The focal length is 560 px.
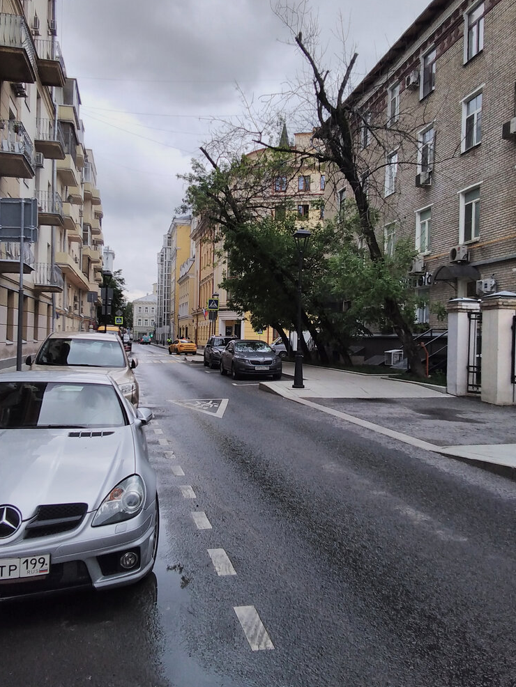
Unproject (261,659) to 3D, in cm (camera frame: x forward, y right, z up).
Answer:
(286, 2, -159)

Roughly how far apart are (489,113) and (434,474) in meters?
16.3

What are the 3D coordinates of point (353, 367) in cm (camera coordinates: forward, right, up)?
(2422, 407, -102)

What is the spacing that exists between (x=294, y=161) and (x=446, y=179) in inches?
248

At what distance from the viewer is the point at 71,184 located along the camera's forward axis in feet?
121

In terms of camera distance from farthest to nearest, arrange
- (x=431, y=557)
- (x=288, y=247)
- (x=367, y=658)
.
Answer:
(x=288, y=247)
(x=431, y=557)
(x=367, y=658)

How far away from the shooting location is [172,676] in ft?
8.83

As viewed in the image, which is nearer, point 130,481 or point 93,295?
point 130,481

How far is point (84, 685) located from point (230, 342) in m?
21.2

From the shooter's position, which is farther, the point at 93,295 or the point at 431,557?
the point at 93,295

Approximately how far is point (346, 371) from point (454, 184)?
8.09 m

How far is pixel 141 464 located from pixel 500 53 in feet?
65.7

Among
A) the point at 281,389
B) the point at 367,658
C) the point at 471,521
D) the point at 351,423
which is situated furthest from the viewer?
the point at 281,389

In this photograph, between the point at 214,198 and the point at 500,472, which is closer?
the point at 500,472

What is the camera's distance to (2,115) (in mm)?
19575

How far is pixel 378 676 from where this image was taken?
2.77m

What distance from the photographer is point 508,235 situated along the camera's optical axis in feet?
58.8

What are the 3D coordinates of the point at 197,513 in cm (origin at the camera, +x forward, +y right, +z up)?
(519, -56, -156)

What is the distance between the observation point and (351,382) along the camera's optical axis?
18.2 metres

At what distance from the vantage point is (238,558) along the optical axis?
13.7 feet

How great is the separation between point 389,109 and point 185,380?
54.0 feet

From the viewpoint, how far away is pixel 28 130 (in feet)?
79.4

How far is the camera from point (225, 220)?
24.8m
